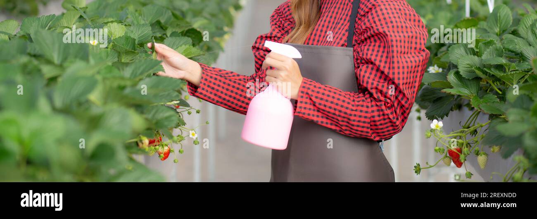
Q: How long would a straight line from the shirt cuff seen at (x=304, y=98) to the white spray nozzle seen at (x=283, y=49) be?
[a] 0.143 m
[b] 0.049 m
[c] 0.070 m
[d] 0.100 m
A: a
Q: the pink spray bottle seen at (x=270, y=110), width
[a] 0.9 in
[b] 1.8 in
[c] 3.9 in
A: c
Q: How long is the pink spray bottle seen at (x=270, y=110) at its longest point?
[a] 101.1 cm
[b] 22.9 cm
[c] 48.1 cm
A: b
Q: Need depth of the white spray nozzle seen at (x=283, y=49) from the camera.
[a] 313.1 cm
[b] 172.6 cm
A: b
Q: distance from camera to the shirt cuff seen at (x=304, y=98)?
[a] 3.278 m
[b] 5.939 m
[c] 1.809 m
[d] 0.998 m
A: c
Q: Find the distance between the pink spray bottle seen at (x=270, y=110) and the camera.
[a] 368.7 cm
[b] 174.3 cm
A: b
